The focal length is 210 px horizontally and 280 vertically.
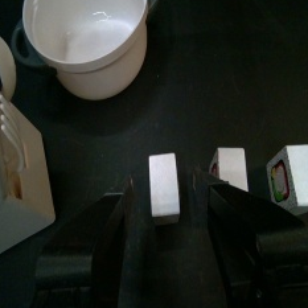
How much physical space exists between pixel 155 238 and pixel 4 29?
24.7cm

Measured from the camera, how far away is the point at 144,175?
18.7cm

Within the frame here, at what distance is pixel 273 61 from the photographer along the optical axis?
21.1cm

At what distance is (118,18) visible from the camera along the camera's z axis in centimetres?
23.1

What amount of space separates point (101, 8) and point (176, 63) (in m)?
0.096

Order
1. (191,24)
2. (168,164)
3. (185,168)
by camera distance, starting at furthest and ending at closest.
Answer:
(191,24)
(185,168)
(168,164)

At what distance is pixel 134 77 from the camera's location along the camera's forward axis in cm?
20.5

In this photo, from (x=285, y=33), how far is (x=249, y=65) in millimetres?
55

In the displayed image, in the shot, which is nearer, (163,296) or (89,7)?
(163,296)

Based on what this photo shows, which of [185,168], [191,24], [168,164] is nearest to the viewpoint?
[168,164]

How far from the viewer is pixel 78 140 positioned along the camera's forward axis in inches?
7.86

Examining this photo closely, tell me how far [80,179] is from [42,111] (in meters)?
0.070

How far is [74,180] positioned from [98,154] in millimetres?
27

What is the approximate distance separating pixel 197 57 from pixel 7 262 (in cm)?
22.5

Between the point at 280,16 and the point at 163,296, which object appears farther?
the point at 280,16

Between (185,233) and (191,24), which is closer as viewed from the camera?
(185,233)

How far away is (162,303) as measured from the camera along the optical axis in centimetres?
15.9

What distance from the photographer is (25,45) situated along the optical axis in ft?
0.606

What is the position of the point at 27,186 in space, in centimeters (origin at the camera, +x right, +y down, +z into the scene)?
(-8.9, 1.7, 14.8)

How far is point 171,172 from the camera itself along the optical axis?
0.149 m

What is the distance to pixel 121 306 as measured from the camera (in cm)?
16.0

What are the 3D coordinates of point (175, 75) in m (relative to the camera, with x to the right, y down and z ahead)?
(0.022, -0.060, 0.213)

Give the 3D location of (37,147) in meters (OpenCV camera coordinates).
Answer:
(-0.101, -0.004, 0.181)
